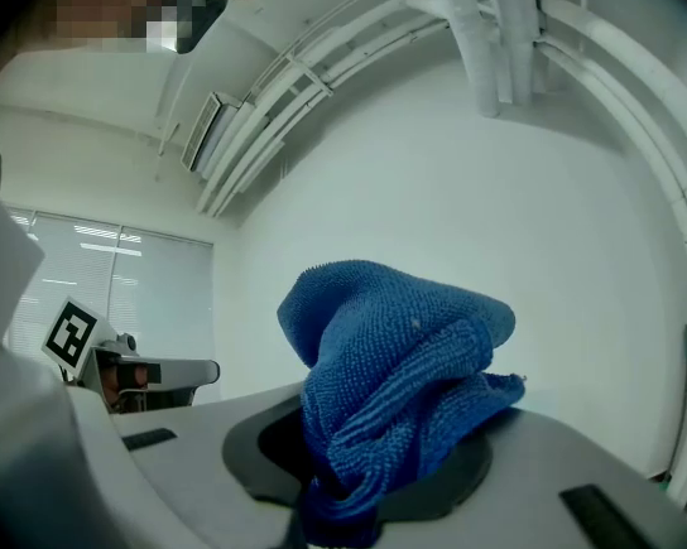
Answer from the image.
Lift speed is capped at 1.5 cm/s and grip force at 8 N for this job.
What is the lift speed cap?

1.5 cm/s

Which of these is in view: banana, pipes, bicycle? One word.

Pipes

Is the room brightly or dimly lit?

The room is fairly bright, with pale walls and soft, even light.

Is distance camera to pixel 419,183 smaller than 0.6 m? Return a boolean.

false

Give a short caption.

Gripper holding crumpled fabric indoors

